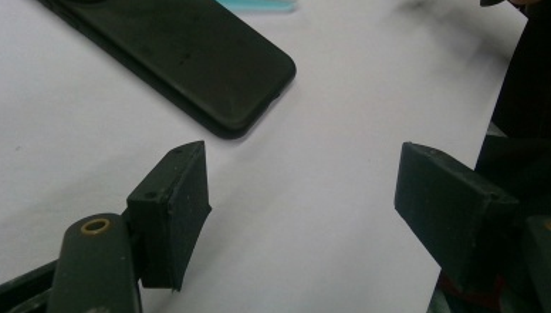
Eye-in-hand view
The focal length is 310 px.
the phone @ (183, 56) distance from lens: 164 mm
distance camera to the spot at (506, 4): 441 mm
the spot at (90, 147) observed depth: 133 mm
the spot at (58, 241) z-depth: 113 mm
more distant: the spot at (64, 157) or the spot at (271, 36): the spot at (271, 36)
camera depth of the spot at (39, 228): 112 mm
